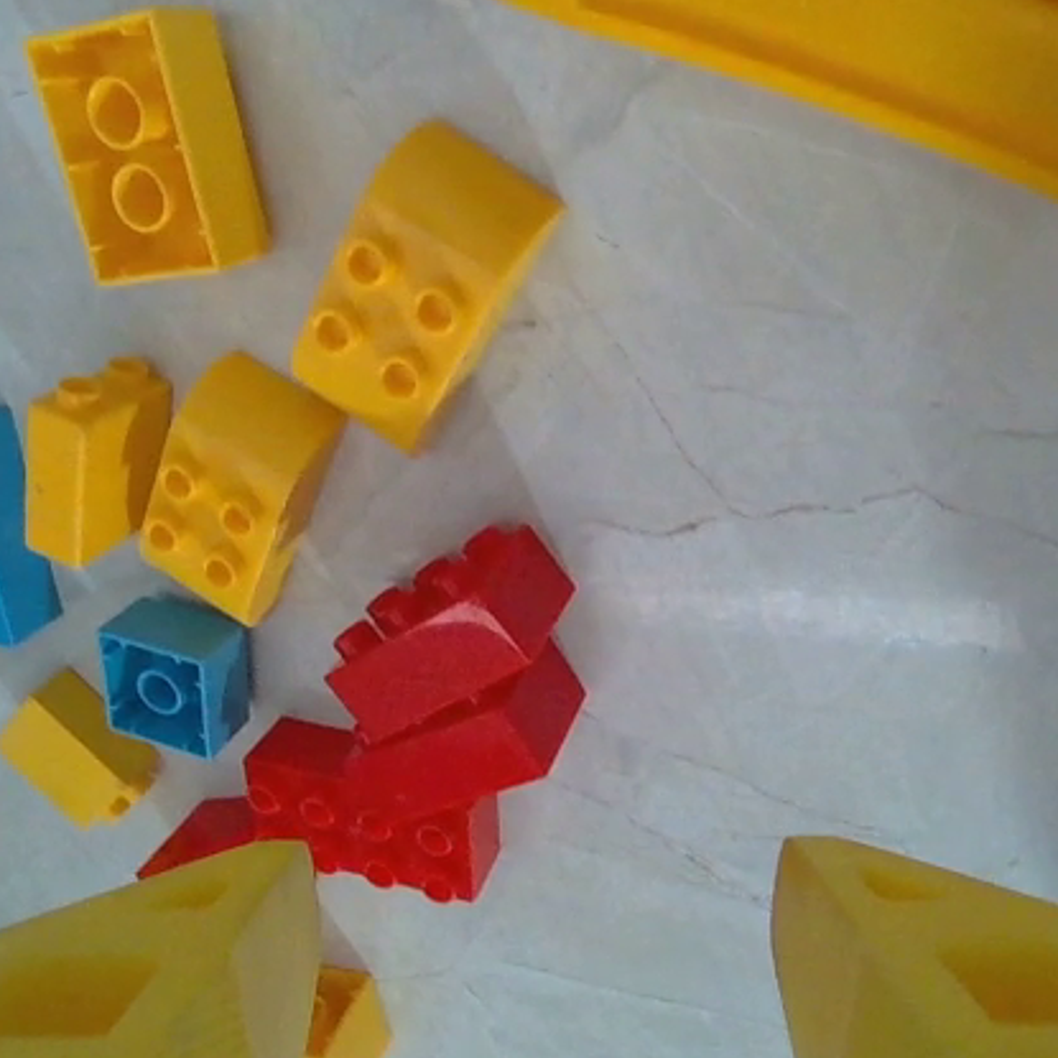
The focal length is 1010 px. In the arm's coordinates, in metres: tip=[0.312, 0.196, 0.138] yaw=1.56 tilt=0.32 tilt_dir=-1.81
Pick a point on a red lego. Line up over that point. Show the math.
Red lego: at (495, 740)
Going straight down, the gripper lands at: (727, 461)
Gap right in the image ≈ -0.040 m
Gap up in the image ≈ -0.056 m
Image right, in the arm's axes = (cos(yaw), sin(yaw)) = (cos(1.56), sin(1.56)) = (0.011, 1.000)
Image up, in the arm's axes = (-sin(yaw), cos(yaw)) = (-1.000, 0.011)
Move = gap right · image right + gap up · image up = -0.040 · (0.011, 1.000) + (-0.056) · (-1.000, 0.011) = (0.056, -0.041) m
Target = tip + move = (0.312, 0.196) + (0.056, -0.041) = (0.368, 0.155) m
Length of the move = √(0.056² + (-0.041)²) = 0.069 m
Lined up already (within 0.02 m)? 0.069 ≥ 0.02, so no
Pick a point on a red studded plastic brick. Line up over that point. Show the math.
Red studded plastic brick: at (439, 638)
Going straight down, the gripper lands at: (727, 461)
Gap right in the image ≈ -0.052 m
Gap up in the image ≈ -0.033 m
Image right, in the arm's axes = (cos(yaw), sin(yaw)) = (cos(1.56), sin(1.56)) = (0.011, 1.000)
Image up, in the arm's axes = (-sin(yaw), cos(yaw)) = (-1.000, 0.011)
Move = gap right · image right + gap up · image up = -0.052 · (0.011, 1.000) + (-0.033) · (-1.000, 0.011) = (0.032, -0.052) m
Target = tip + move = (0.312, 0.196) + (0.032, -0.052) = (0.344, 0.144) m
Length of the move = √(0.032² + (-0.052)²) = 0.061 m
Lined up already (within 0.02 m)? 0.061 ≥ 0.02, so no
